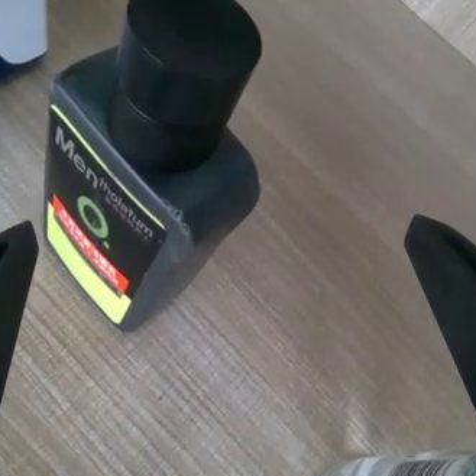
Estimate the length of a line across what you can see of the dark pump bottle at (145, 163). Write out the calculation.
Real size ~ 6.7 cm
Edges: (47, 162), (254, 166)
Apparent size = sqrt((254 - 47)**2 + (166 - 162)**2) = 207 px
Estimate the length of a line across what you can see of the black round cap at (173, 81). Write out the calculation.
Real size ~ 3.0 cm
Edges: (118, 76), (243, 89)
Apparent size = sqrt((243 - 118)**2 + (89 - 76)**2) = 126 px
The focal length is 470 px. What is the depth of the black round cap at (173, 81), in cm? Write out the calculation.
Distance from the camera = focal length * real size / apparent size = 470 * 3.0 / 126 = 11.2 cm
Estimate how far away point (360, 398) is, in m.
0.238
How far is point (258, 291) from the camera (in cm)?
24.5
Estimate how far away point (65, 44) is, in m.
0.262
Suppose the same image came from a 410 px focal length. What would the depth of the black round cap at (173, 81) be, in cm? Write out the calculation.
Distance from the camera = focal length * real size / apparent size = 410 * 3.0 / 126 = 9.8 cm
